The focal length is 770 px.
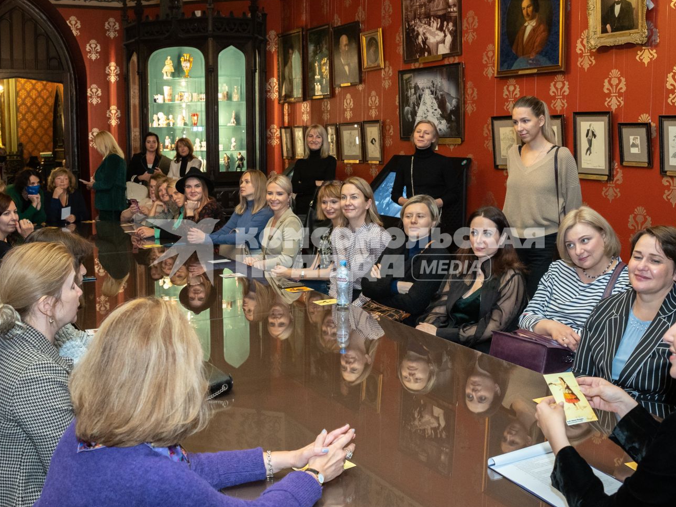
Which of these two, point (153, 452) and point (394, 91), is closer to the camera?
point (153, 452)

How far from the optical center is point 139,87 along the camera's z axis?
33.3 feet

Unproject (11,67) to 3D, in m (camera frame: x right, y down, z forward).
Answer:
(-4.35, -2.48, 10.37)

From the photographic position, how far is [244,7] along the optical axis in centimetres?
995

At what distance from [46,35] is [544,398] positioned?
32.7 ft

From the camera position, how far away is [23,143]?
44.9 feet

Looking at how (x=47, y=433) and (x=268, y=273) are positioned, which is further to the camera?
(x=268, y=273)

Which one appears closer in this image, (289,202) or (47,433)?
(47,433)

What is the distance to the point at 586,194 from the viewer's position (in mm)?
5514

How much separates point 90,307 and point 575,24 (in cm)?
382

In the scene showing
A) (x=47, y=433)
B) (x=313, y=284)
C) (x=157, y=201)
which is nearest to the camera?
(x=47, y=433)

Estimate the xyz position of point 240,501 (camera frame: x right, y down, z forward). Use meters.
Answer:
(-0.20, 0.51, 1.60)

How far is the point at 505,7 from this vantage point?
603 centimetres

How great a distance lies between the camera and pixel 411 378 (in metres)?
2.62

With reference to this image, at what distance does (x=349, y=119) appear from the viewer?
8421 millimetres

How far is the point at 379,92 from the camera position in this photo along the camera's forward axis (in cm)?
784

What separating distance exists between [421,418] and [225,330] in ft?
4.31

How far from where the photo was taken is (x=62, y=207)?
7.52 meters

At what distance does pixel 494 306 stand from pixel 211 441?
1.93 meters

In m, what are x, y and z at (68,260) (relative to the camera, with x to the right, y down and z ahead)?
(-0.81, 0.02, 2.34)

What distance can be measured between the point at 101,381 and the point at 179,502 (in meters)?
0.28

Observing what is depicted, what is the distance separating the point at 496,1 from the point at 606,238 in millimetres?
3235

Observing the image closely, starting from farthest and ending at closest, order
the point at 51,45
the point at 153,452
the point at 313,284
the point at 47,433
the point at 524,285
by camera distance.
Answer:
the point at 51,45 > the point at 313,284 > the point at 524,285 > the point at 47,433 > the point at 153,452
